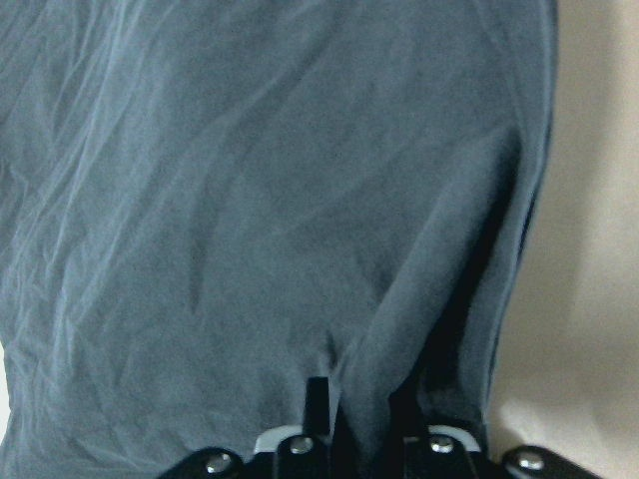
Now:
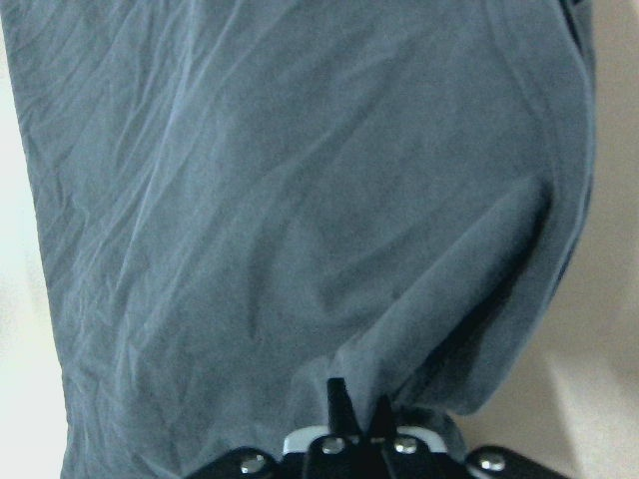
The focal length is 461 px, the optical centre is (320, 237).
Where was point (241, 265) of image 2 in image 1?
[182, 231]
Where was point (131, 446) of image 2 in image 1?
[66, 430]
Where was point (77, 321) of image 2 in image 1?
[14, 297]
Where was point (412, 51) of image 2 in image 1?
out of view
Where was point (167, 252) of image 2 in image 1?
[106, 220]
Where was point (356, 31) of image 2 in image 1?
out of view
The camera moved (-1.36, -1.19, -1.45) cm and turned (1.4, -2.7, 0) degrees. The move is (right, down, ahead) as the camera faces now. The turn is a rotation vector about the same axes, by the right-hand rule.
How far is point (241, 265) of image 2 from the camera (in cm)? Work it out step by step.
Match in image 1: (182, 231)
Lens distortion: small
Without the rotation = (182, 231) rotated by (-1.4, 2.7, 0) degrees = (205, 242)
Disparity in x = 205 - 241 = -36 px
Pixels from centre = 205 - 320 = -115 px
Depth = (focal length * move right - pixels from centre * move ahead) / disparity = (461 * (-1.36) - (-115) * (-1.45)) / (-36) = (-626.96 - 166.75) / (-36) = -793.71 / (-36) = 22.0 cm
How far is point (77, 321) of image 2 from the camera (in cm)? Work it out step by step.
Match in image 1: (14, 297)
Lens distortion: small
Without the rotation = (14, 297) rotated by (-1.4, 2.7, 0) degrees = (43, 307)
Disparity in x = 43 - 77 = -34 px
Pixels from centre = 43 - 320 = -277 px
Depth = (focal length * move right - pixels from centre * move ahead) / disparity = (461 * (-1.36) - (-277) * (-1.45)) / (-34) = (-626.96 - 401.65) / (-34) = -1028.61 / (-34) = 30.3 cm
